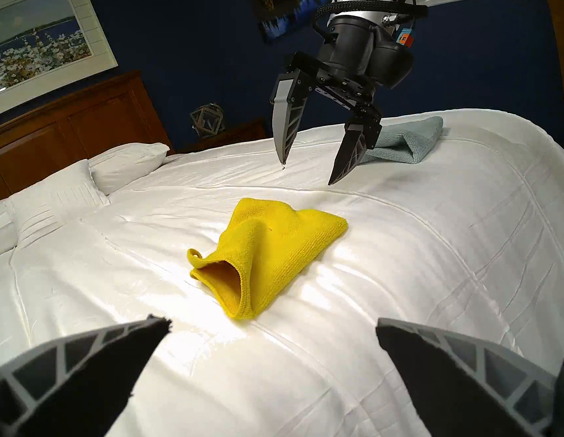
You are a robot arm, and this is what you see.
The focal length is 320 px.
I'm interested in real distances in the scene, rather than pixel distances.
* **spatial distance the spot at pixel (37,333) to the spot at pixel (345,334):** 36.2 cm
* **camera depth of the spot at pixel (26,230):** 105.1 cm
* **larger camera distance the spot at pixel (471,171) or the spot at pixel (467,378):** the spot at pixel (471,171)
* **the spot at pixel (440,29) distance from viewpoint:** 113.6 cm
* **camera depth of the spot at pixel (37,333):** 33.9 cm
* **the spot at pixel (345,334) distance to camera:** 25.6 cm
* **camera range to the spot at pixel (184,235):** 49.8 cm
